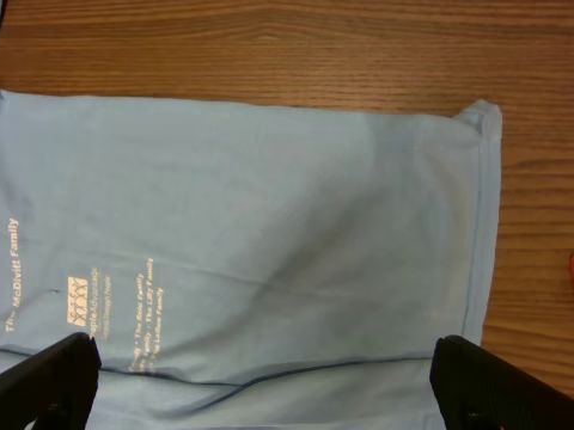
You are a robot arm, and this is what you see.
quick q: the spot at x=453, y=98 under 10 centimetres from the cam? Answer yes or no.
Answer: No.
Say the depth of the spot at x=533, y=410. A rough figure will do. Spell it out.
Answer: Six centimetres.
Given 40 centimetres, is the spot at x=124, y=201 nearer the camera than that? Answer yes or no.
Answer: Yes.
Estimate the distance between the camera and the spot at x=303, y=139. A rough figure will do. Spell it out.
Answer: Twenty-nine centimetres.
